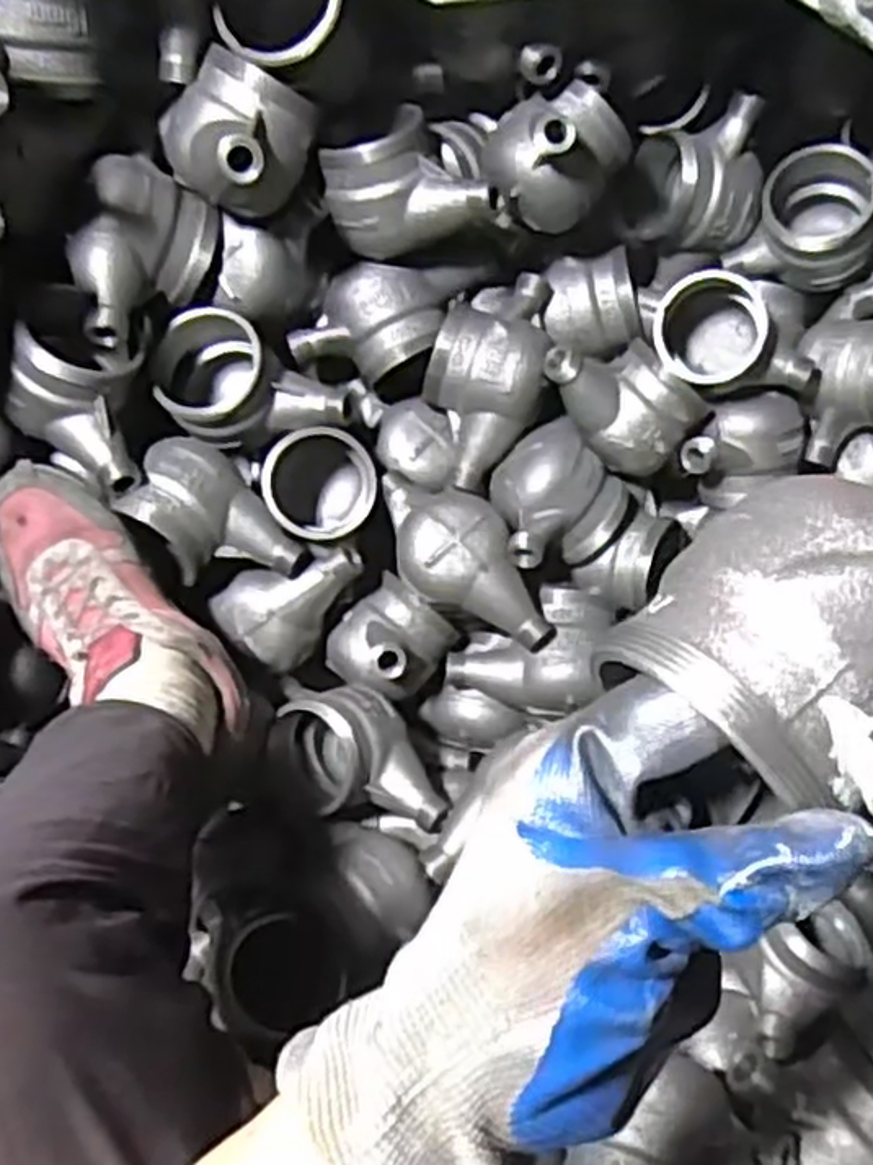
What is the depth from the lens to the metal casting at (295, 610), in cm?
76.2
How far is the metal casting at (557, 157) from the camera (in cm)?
69.5
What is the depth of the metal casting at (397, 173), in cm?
71.1
